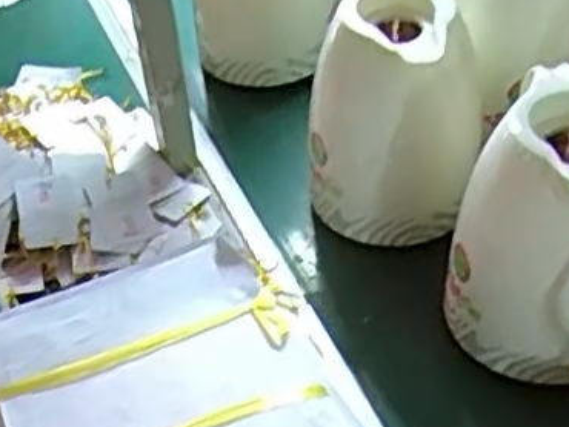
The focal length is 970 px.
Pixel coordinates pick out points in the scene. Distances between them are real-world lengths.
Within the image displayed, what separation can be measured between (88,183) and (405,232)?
265mm

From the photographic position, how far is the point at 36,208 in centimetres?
76.1

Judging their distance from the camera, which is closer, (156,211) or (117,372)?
(117,372)

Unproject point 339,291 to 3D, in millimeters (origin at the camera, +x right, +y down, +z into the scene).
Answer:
(46, 65, 810)

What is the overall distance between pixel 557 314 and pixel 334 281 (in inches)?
8.29

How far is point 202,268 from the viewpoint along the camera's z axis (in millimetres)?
661

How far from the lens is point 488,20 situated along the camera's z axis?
0.82m

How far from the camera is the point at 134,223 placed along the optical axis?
80.3cm

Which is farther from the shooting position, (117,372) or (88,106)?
(88,106)

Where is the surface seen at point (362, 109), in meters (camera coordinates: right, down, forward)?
(0.059, -0.079, 0.744)

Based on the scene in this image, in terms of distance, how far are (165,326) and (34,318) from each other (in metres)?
0.09

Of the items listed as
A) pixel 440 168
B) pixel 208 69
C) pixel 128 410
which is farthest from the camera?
pixel 208 69

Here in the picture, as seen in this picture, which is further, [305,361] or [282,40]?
[282,40]

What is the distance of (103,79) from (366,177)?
281 millimetres

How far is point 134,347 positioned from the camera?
0.61 metres

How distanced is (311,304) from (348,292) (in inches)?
1.97

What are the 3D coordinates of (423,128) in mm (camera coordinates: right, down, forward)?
(106, -65, 745)

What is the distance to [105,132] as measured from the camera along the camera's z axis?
0.82 metres

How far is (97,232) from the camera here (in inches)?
30.75

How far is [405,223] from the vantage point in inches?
31.46

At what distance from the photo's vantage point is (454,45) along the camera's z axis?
2.375 feet

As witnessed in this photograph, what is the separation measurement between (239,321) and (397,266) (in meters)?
0.23

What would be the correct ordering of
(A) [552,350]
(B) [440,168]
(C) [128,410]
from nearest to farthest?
(C) [128,410], (A) [552,350], (B) [440,168]
